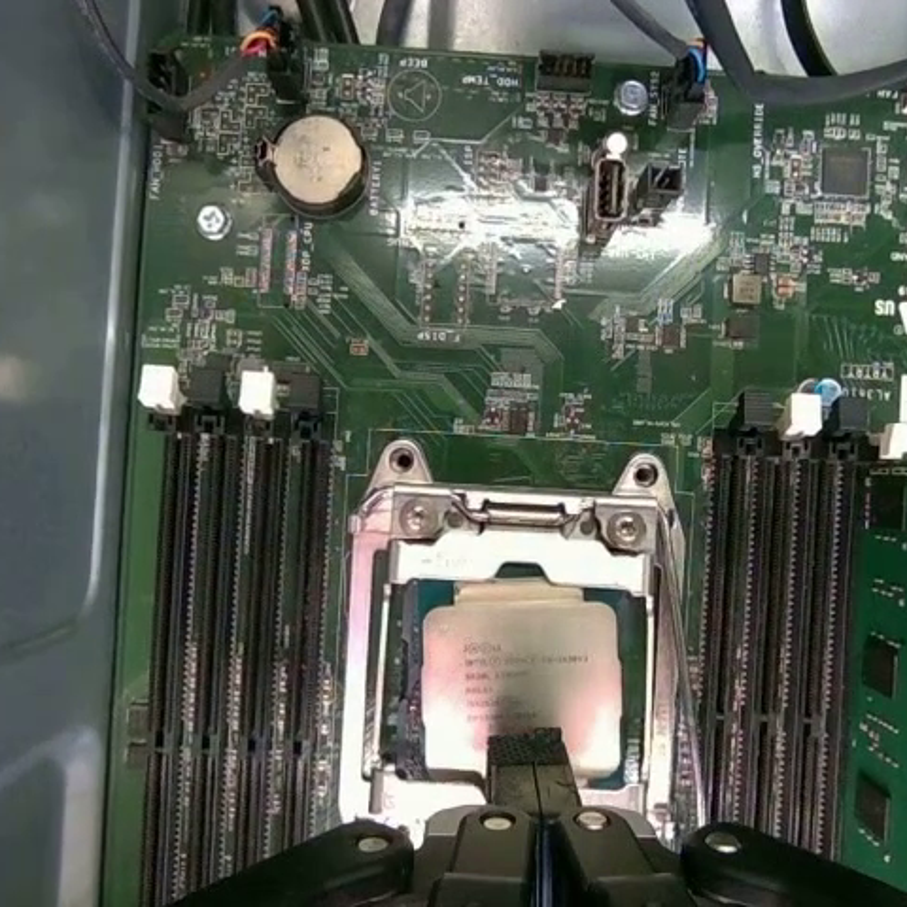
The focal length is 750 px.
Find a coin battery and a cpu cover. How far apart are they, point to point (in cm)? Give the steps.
Coin battery: at (314, 159), depth ≈ 16.6 cm
Cpu cover: at (382, 626), depth ≈ 16.7 cm
Gap in the image plane ≈ 10.5 cm
Depth gap = 16.7 - 16.6 = 0.1 cm
Straight-line distance = √(gap in the image plane² + depth gap²) = √(10.5² + 0.1²) = 10.5 cm
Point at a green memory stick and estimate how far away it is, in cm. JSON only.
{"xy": [881, 662], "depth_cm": 15.6}
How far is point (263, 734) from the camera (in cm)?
16.8
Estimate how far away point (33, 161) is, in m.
0.132
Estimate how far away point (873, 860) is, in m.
0.156
